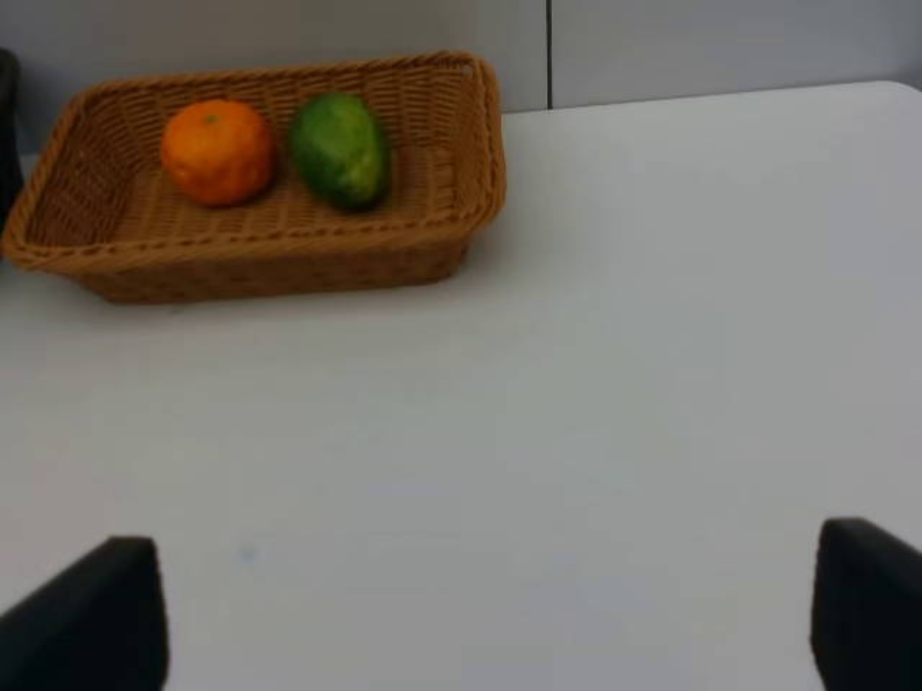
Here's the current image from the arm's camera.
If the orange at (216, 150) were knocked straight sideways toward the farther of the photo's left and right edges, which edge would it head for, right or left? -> Right
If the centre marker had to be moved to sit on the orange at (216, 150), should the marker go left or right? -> Left
